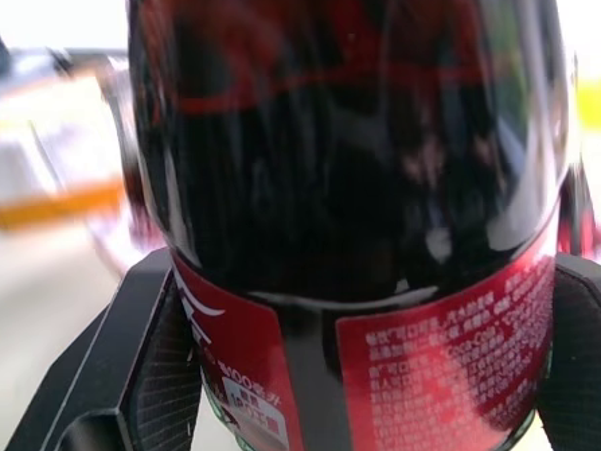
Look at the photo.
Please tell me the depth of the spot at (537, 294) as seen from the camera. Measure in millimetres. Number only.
62
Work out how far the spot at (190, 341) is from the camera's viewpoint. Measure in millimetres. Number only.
72
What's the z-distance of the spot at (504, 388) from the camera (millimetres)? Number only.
64
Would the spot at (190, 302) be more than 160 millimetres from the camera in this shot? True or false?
False
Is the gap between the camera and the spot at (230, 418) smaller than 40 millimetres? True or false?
False
